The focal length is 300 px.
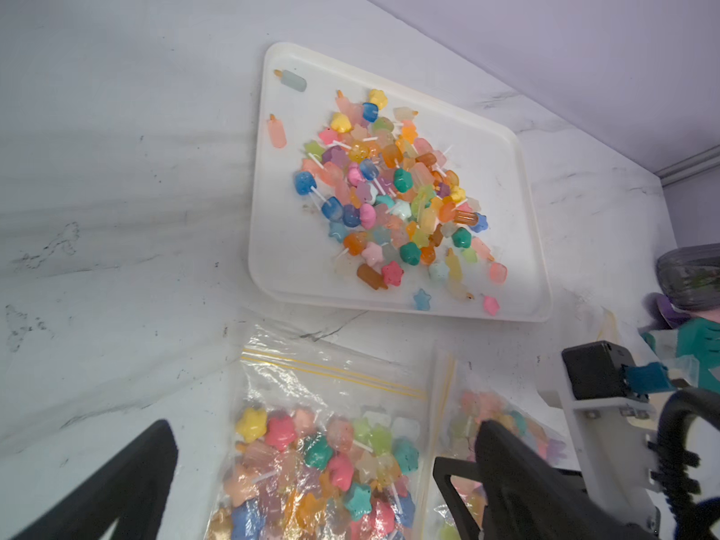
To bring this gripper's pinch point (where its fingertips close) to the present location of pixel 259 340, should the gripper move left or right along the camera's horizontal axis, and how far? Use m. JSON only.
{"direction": "left", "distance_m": 0.074}

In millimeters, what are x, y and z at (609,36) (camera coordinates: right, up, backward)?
(376, 332, -497)

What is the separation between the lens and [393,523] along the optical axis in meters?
0.245

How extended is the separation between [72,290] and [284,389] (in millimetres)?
165

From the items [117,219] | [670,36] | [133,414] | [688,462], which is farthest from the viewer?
[670,36]

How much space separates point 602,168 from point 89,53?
769mm

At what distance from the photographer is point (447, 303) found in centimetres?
34.4

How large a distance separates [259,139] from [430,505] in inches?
13.70

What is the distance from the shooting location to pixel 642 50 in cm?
51.5

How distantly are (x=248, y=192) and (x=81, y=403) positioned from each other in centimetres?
19.0

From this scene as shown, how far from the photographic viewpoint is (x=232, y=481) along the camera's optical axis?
0.202m

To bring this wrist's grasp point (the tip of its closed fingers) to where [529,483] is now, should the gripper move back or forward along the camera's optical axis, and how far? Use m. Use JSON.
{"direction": "back", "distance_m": 0.019}

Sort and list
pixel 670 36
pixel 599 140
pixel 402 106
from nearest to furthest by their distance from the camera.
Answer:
pixel 402 106
pixel 670 36
pixel 599 140

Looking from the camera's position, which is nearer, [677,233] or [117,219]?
[117,219]

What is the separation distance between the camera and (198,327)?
0.224 m

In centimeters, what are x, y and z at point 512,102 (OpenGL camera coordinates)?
(24.7, 25.8, -52.2)

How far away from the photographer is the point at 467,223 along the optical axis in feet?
1.234

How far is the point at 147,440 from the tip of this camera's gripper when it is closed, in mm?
52

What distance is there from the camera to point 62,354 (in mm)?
182

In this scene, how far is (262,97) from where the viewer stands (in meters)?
0.291

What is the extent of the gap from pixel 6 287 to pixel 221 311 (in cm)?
13.5

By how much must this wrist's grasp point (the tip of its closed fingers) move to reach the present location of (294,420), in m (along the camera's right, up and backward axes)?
(-0.042, -0.061, -0.139)

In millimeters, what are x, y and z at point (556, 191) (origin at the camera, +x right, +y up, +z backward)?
(307, 116, -512)

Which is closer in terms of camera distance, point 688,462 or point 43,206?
point 688,462

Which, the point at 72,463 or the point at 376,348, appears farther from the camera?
the point at 376,348

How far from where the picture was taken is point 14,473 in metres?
0.160

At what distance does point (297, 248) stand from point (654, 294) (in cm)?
63.4
